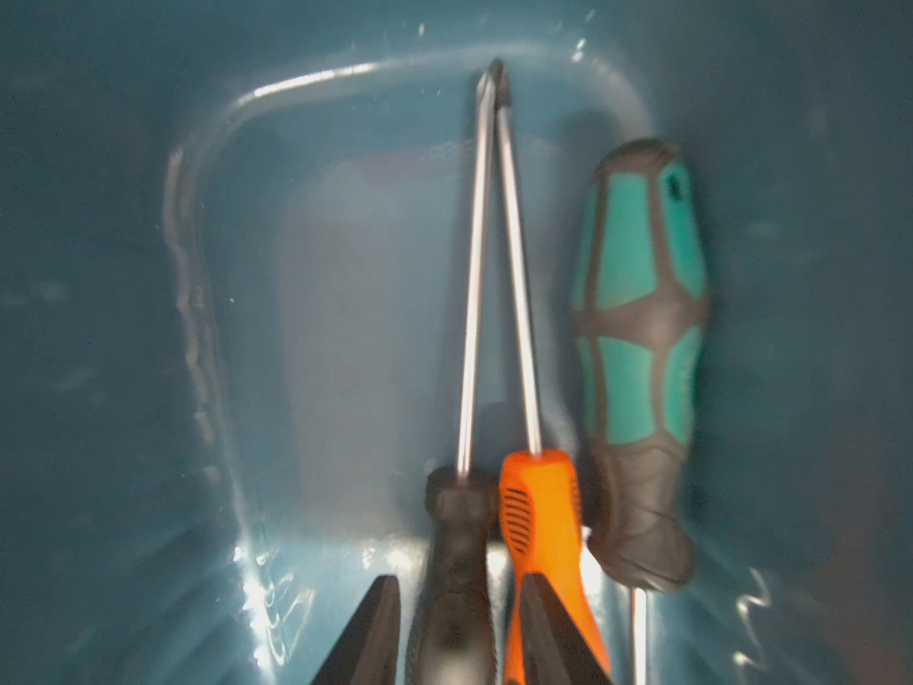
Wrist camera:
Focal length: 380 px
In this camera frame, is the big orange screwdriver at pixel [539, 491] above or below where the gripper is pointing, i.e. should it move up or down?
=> up
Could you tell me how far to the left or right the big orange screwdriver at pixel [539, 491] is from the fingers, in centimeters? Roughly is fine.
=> 3 right
